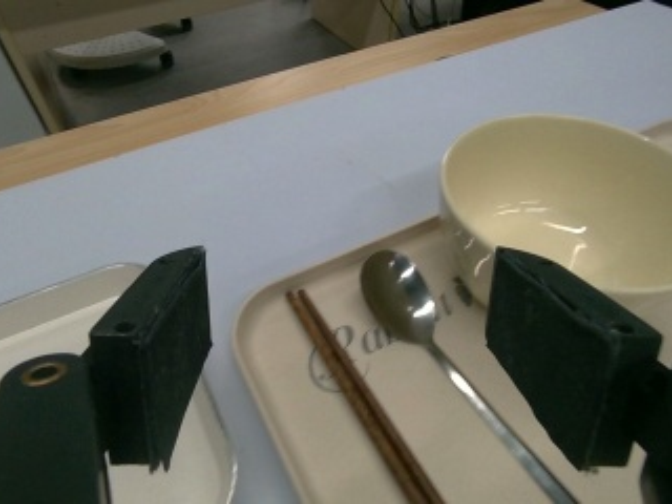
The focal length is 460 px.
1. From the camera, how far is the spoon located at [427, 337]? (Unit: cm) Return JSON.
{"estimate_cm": 23.3}
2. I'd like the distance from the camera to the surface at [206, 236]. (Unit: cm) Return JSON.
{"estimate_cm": 28.2}
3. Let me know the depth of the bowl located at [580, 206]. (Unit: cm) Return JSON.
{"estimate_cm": 26.8}
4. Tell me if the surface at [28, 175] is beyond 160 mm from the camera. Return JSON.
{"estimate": true}
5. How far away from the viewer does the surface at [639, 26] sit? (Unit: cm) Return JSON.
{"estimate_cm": 49.3}
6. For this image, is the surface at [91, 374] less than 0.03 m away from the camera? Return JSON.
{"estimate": false}
